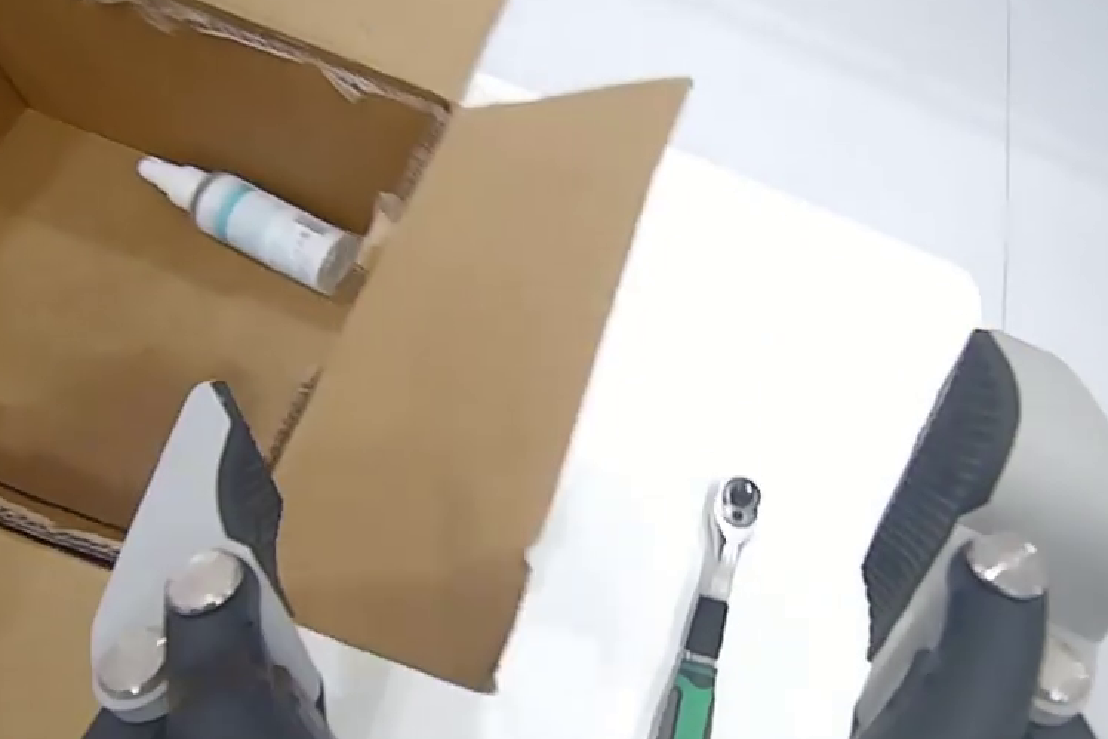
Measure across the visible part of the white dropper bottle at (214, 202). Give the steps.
Physical size ≈ 14.2 cm
Endpoints: (138, 164), (348, 269)
Apparent size = sqrt((348 - 138)^2 + (269 - 164)^2) = 235 px
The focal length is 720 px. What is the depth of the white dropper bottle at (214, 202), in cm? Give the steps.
Depth = focal length * physical size / apparent size = 720 * 14.2 / 235 = 43.5 cm
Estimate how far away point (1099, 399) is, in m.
1.35
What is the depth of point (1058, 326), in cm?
139.3
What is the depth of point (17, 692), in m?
0.21
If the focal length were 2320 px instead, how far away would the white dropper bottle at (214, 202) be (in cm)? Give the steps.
Depth = focal length * physical size / apparent size = 2320 * 14.2 / 235 = 140.2 cm
